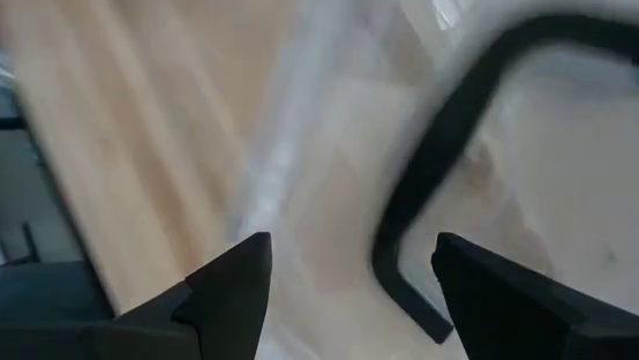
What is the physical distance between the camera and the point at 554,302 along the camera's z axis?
65mm

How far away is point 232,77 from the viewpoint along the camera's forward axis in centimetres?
16.8

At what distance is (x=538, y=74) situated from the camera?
103 mm

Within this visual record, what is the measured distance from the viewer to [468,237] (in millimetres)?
122

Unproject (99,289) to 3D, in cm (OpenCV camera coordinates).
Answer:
(-16.9, 8.4, 28.6)

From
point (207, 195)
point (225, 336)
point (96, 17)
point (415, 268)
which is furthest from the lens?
point (96, 17)

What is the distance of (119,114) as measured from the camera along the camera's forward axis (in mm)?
225

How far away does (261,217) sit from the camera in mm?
174

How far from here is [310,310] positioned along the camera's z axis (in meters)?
0.17

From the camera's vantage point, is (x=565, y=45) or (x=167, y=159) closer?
(x=565, y=45)

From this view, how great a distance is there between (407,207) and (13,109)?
0.34m

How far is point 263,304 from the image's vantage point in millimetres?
95

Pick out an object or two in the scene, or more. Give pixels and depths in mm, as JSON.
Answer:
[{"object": "black handle", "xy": [452, 158], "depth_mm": 120}]

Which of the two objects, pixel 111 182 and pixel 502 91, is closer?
pixel 502 91

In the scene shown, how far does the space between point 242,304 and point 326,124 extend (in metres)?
0.08

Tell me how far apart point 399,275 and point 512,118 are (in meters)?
0.07

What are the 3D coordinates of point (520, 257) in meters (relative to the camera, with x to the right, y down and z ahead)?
(0.062, 0.024, 0.114)

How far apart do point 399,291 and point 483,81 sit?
0.262 ft
